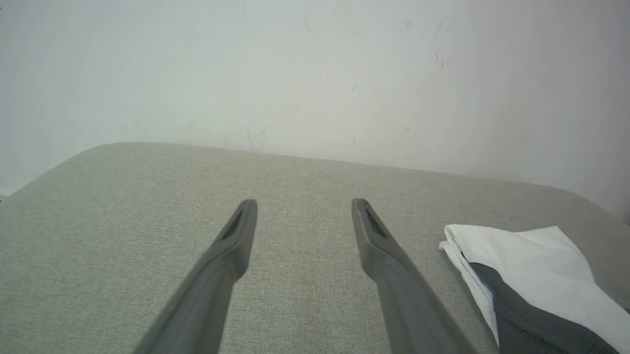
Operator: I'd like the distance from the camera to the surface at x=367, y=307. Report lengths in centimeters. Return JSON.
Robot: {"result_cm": 20.9}
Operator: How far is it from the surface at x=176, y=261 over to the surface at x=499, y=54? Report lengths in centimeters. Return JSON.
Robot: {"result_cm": 68.7}
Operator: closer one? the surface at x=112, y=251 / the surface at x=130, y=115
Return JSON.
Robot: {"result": "surface at x=112, y=251"}
